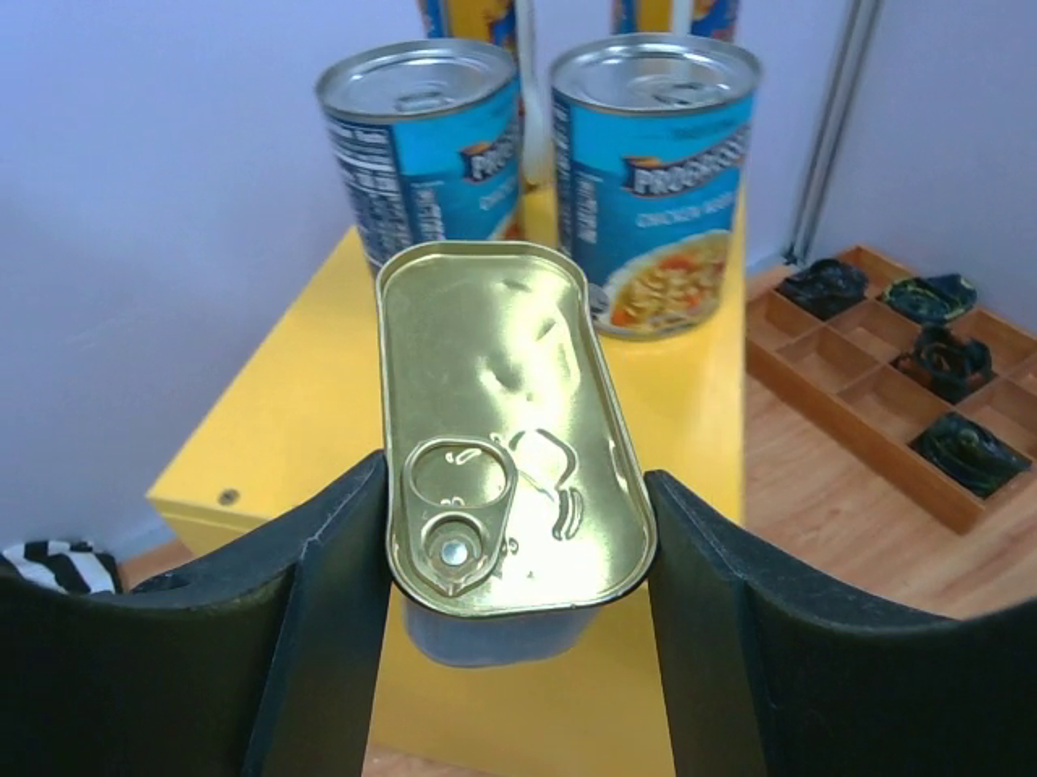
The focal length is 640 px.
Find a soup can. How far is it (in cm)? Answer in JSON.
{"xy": [653, 106], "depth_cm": 24.1}
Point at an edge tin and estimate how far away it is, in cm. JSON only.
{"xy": [520, 530], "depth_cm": 12.5}
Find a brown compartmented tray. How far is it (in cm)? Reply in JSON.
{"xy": [827, 368], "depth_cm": 75.4}
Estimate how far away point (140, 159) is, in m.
0.471
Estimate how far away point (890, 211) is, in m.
0.809
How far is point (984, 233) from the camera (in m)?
0.721
